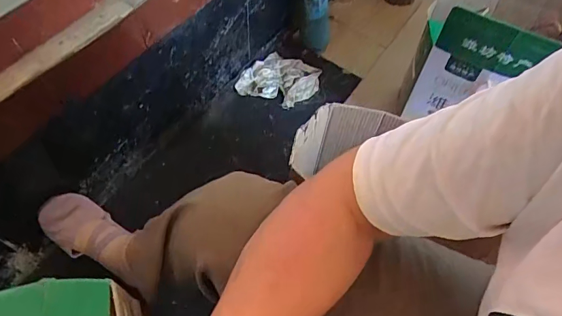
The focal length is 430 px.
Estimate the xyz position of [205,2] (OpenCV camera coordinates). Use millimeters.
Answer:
(-122, -252, 697)

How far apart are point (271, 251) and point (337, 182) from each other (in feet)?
0.244

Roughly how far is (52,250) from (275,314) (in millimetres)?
578

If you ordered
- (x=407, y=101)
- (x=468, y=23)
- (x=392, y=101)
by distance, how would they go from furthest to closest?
(x=392, y=101)
(x=407, y=101)
(x=468, y=23)

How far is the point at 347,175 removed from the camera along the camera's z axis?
1.110 ft

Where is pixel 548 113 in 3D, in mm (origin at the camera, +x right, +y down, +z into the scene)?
(148, -25, 238)

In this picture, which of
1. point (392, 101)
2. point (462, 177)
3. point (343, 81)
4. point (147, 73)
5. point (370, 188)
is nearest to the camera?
point (462, 177)

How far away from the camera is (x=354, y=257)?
13.72 inches

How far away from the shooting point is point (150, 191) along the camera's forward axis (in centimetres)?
87.1

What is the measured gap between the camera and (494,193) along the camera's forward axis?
0.271 m

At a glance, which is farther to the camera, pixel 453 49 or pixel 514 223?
pixel 453 49

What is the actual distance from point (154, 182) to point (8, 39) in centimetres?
43.8

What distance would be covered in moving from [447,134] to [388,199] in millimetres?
61

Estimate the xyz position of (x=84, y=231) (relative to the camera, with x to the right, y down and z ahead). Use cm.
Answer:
(-32.7, 12.2, 71.6)

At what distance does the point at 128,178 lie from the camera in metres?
0.832

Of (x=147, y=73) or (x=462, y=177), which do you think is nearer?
(x=462, y=177)

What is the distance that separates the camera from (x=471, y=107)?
27.9 cm

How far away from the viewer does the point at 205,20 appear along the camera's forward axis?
736 millimetres

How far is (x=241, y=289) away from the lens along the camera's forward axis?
33.3 centimetres

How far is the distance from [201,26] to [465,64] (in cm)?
44.9

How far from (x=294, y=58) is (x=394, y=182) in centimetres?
77.8

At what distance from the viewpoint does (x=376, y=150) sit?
326mm

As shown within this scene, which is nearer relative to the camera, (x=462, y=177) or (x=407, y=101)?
(x=462, y=177)
